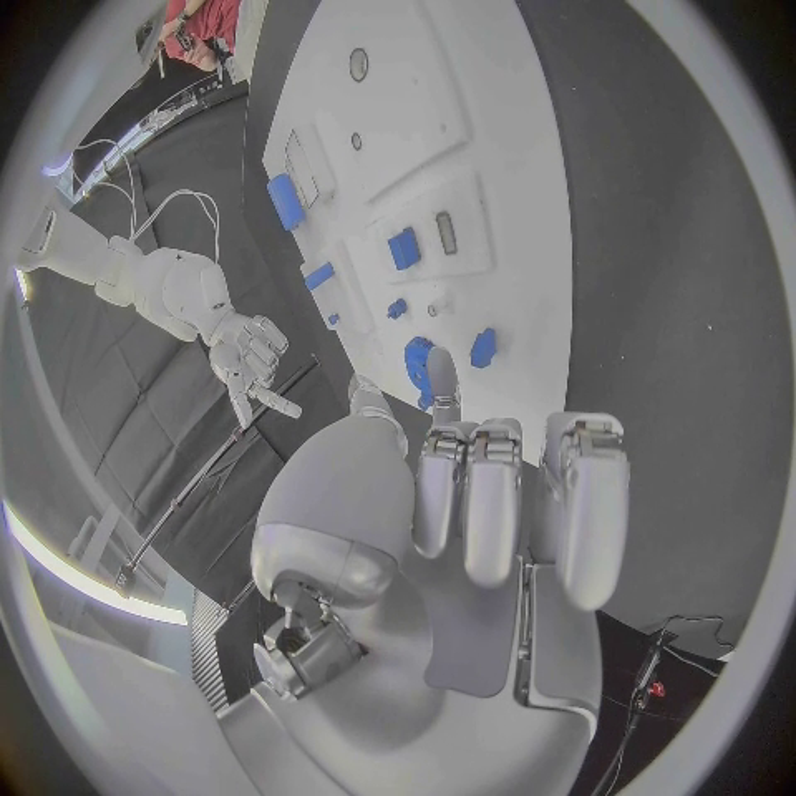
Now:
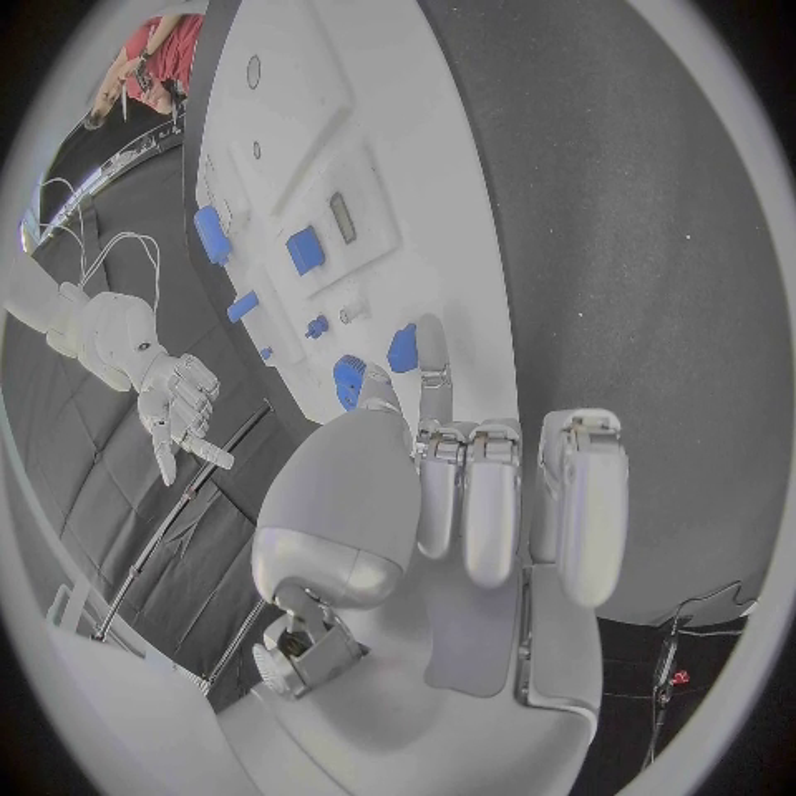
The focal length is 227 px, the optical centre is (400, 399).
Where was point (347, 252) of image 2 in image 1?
[444, 260]
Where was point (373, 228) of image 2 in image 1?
[475, 250]
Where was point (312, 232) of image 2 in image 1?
[412, 234]
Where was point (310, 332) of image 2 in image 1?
[391, 313]
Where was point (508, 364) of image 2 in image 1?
[563, 378]
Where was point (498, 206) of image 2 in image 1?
[576, 263]
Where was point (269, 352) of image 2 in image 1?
[336, 319]
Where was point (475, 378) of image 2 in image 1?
[535, 382]
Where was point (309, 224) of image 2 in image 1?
[409, 226]
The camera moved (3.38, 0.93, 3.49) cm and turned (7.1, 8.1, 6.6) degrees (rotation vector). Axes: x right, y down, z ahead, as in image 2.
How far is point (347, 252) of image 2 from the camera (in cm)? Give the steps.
Match in image 1: (444, 260)
Lens distortion: too large to triangulate
Depth by eye ≈ 12.6 cm
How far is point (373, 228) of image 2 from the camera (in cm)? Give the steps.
Match in image 1: (475, 250)
Lens distortion: too large to triangulate
Depth by eye ≈ 10.6 cm
